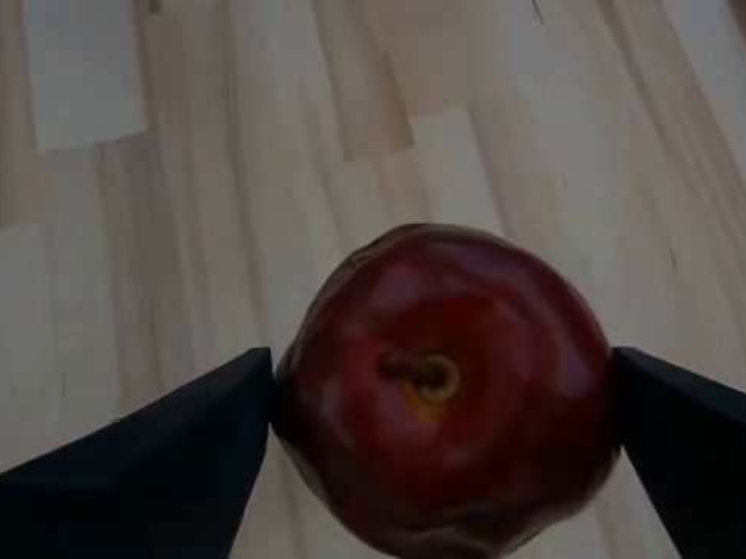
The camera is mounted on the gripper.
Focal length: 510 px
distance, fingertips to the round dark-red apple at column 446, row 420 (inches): 1.0
